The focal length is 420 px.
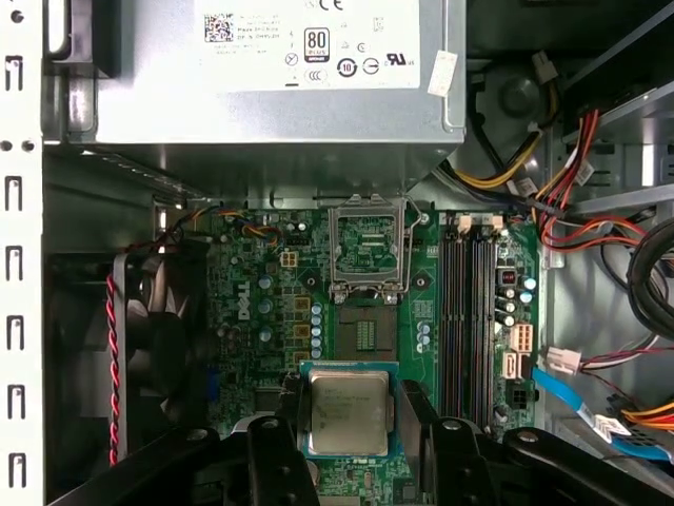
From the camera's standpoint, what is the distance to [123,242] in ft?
0.692

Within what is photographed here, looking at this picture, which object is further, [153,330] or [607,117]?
[607,117]

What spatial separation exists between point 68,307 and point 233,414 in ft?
0.560

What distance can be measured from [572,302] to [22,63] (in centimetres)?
33.3

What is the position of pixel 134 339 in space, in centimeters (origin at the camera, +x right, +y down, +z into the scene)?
(-8.5, 3.3, 17.6)

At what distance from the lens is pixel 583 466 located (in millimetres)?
91

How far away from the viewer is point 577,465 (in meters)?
0.092

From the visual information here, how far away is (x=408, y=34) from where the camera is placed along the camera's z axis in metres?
0.143

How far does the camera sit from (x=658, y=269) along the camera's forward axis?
273 mm

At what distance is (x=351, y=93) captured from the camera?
144 millimetres

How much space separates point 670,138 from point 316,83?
0.259 m

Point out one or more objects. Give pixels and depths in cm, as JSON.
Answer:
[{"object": "cpu", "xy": [350, 410], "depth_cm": 15.8}, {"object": "open socket", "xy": [365, 335], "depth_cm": 28.6}, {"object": "grey power box", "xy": [273, 95], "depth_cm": 14.4}]

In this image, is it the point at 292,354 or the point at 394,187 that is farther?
the point at 292,354

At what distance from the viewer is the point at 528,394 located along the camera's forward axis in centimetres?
28.4

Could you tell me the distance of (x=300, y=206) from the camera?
0.293m

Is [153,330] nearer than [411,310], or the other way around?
[153,330]

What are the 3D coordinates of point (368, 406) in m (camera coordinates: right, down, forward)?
(0.013, 0.055, 0.158)

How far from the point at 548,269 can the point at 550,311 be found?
0.032m
